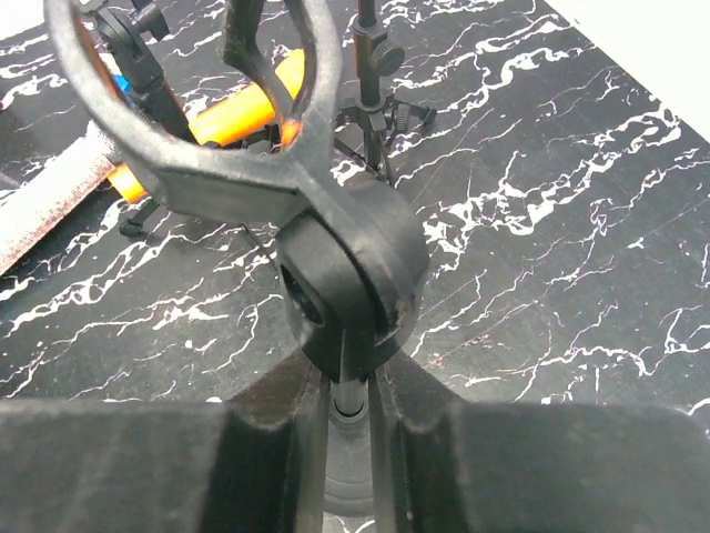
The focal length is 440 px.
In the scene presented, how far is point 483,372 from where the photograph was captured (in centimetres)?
34.0

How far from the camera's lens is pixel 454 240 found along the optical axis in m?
0.386

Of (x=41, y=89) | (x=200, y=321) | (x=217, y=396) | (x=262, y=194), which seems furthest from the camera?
(x=41, y=89)

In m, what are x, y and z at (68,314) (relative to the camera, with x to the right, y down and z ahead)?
(-0.254, 0.039, 0.381)

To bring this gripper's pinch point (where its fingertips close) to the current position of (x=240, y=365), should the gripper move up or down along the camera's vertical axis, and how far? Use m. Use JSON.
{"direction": "down", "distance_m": 0.058}

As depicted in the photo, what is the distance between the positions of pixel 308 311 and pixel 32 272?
0.437 metres

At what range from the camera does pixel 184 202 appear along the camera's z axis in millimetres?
75

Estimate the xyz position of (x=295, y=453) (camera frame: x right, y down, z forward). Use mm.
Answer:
(-7, 22, 52)

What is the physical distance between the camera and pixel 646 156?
1.337 ft

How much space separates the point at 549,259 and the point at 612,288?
0.180 feet

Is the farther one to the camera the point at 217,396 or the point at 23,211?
the point at 23,211

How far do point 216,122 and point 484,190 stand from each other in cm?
26.0

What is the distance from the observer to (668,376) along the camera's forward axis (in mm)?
330

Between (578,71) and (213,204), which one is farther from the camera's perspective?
(578,71)

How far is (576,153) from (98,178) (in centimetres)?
44.6

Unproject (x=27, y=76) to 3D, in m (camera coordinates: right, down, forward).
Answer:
(-0.381, -0.226, 0.499)

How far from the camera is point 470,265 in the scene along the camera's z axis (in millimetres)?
375

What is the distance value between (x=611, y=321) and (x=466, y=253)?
12.8 cm

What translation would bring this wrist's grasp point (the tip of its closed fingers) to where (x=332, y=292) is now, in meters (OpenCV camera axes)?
(-0.002, -0.016, -0.084)

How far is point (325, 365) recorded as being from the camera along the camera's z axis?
0.284ft

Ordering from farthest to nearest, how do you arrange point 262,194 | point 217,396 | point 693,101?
point 693,101 → point 217,396 → point 262,194

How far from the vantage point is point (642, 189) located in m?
0.394

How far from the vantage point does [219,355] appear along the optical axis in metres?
0.358

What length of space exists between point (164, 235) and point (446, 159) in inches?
10.91

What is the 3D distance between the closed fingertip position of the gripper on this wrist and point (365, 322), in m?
0.080

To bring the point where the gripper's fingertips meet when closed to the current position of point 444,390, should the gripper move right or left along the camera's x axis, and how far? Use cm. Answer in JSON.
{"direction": "right", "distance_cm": 1.9}

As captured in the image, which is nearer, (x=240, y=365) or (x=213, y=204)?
(x=213, y=204)
